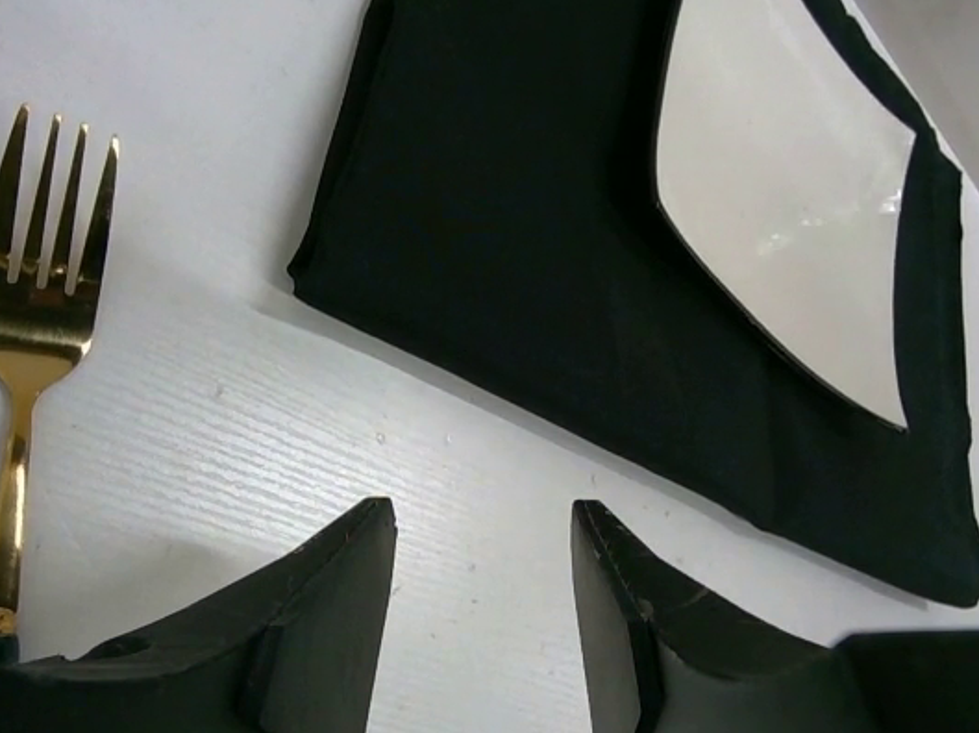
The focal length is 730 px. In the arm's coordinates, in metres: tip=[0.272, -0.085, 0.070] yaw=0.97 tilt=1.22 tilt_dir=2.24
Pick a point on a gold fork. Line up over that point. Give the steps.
Gold fork: at (37, 315)
Spot straight below the gripper: (344, 537)
Offset right in the image ≈ -0.078 m
Offset up in the image ≈ 0.045 m
Image right, in the arm's axes = (cos(yaw), sin(yaw)) = (cos(0.97), sin(0.97)) = (0.565, 0.825)
Image up, in the arm's axes = (-sin(yaw), cos(yaw)) = (-0.825, 0.565)
Move = offset right × image right + offset up × image up = -0.078 × (0.565, 0.825) + 0.045 × (-0.825, 0.565) = (-0.081, -0.039) m
New position = tip + move = (0.272, -0.085) + (-0.081, -0.039) = (0.191, -0.124) m
Length of the move = √((-0.081)² + (-0.039)²) = 0.090 m
Lined up already (within 0.02 m)? 0.090 ≥ 0.02, so no
